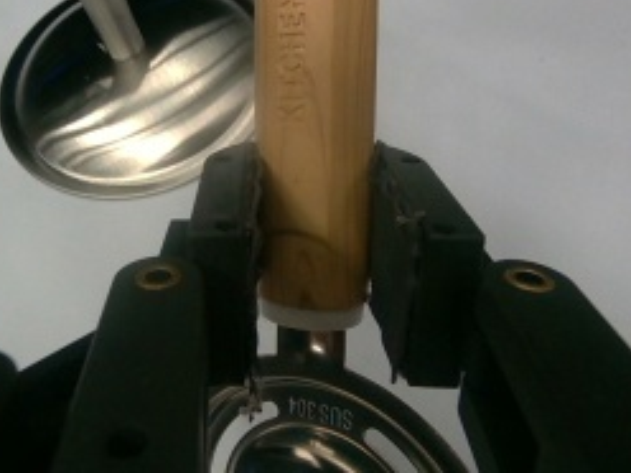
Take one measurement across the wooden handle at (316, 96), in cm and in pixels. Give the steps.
Real span ≈ 2.0 cm
Endpoints: (258, 96), (372, 96)
Apparent span = 372 − 258 = 114 px
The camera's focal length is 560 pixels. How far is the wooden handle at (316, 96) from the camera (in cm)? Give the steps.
Distance from the camera = focal length × real span ÷ apparent span = 560 × 2.0 ÷ 114 = 9.8 cm
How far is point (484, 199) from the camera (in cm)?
23.4
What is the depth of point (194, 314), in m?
0.064
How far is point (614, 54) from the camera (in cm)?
26.2
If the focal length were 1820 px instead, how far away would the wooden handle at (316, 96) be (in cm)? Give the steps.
Distance from the camera = focal length × real span ÷ apparent span = 1820 × 2.0 ÷ 114 = 31.9 cm
